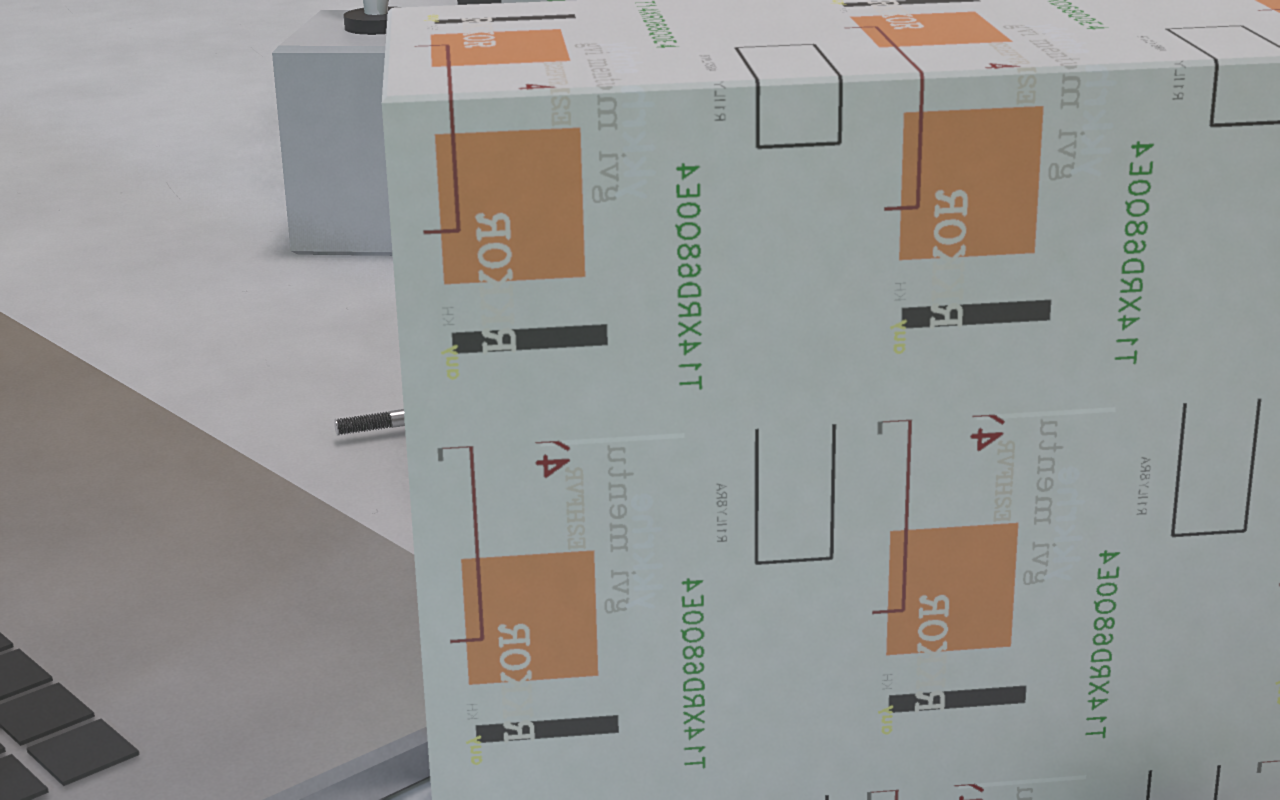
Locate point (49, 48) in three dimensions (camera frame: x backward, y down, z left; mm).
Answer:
(-1024, -182, 305)

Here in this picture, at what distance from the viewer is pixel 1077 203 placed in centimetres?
29.7

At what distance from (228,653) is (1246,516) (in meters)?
0.215

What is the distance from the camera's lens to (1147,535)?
32.0cm

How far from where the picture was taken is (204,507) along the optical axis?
0.489 m

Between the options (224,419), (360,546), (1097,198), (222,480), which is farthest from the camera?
(224,419)

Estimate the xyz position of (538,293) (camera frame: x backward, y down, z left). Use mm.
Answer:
(-293, -16, 15)

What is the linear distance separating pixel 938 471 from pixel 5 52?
82.1cm

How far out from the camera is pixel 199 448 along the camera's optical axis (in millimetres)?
523

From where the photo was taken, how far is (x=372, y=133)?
26.95 inches

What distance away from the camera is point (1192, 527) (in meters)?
0.320

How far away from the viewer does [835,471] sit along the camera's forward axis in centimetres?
31.0

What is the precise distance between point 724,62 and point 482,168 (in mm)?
40

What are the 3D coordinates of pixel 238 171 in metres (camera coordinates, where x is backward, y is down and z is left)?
(-0.807, -0.093, 0.163)

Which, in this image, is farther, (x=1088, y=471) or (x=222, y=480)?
(x=222, y=480)

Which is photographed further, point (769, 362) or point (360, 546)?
point (360, 546)

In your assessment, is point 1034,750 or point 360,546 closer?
point 1034,750

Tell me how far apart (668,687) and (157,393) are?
0.310 m

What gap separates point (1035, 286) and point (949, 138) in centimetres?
2.8

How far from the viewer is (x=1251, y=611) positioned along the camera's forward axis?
0.328m

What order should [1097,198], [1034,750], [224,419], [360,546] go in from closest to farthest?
[1097,198] → [1034,750] → [360,546] → [224,419]

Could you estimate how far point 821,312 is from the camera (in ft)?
0.981

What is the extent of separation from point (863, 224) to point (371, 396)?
31.2cm
